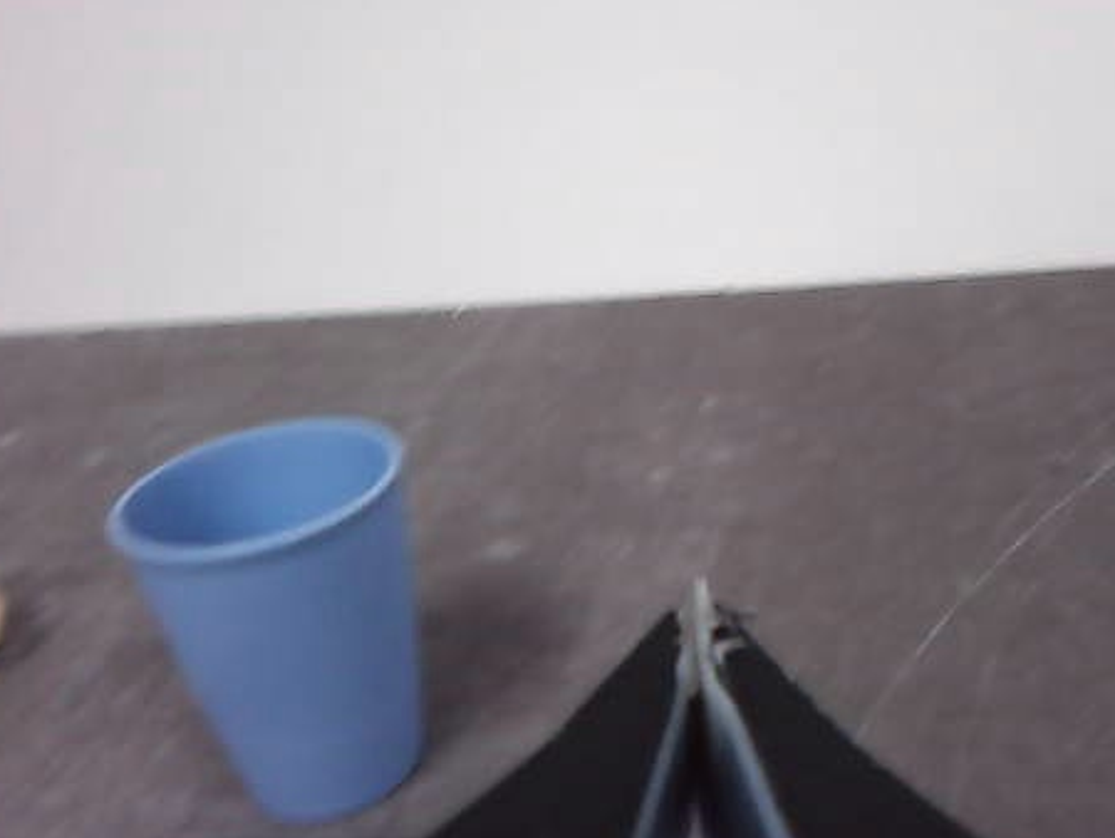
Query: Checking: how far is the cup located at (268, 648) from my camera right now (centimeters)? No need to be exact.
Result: Roughly 32 centimeters from the viewpoint.
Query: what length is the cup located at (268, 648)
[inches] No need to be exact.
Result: I'd guess 5 inches.
